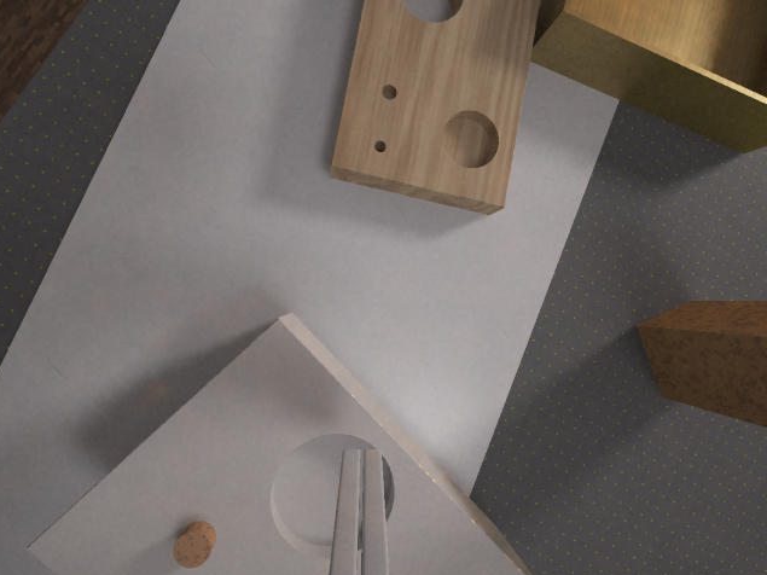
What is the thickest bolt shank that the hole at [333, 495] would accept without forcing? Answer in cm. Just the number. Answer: 5.2
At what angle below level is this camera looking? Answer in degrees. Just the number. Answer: 81
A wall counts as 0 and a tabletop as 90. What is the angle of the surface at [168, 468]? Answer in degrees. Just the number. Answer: 90
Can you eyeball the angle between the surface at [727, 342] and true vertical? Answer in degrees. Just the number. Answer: 0
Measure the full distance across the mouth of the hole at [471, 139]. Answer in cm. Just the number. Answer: 3.3
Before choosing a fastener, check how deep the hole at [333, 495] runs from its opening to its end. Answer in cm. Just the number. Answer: 0.8
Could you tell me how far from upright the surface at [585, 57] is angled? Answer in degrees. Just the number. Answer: 0
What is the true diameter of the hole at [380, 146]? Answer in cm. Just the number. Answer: 0.6
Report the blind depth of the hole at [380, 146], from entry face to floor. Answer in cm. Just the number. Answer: 1.1
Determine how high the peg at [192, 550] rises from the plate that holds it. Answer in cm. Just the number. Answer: 0.7
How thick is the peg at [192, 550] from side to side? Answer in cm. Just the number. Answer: 1.4
